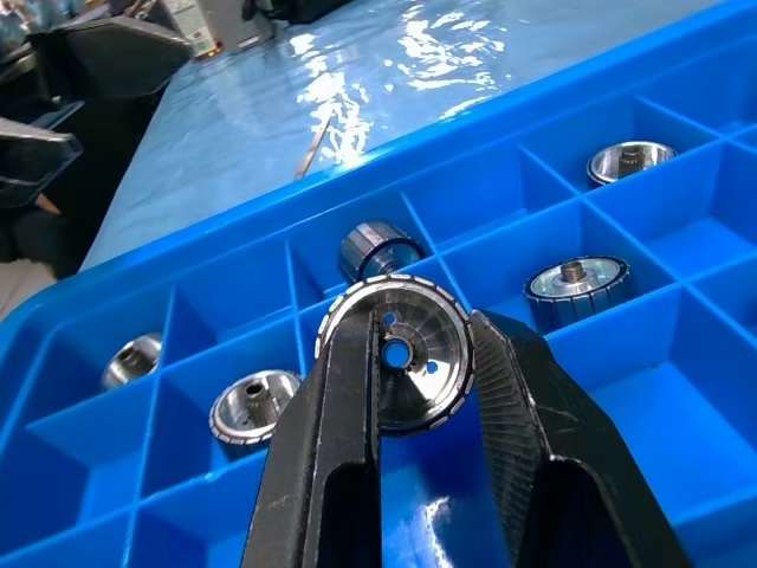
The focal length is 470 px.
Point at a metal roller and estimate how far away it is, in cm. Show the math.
Pixel: (427, 354)
Endpoints: (349, 289), (458, 407)
Span in the image = sqrt((458 - 349)^2 + (407 - 289)^2) = 161 px
Real span ≈ 3.7 cm
Depth = focal length * real span / span in the image = 470 * 3.7 / 161 = 10.8 cm
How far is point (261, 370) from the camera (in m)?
0.176
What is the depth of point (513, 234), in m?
0.165
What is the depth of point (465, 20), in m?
0.488
